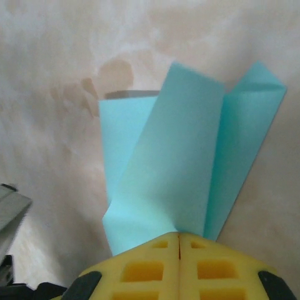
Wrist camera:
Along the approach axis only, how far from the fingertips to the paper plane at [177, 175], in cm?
To be level with the paper plane at [177, 175], the gripper must still advance 0.9 centimeters.
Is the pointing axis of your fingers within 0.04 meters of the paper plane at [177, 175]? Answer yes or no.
yes
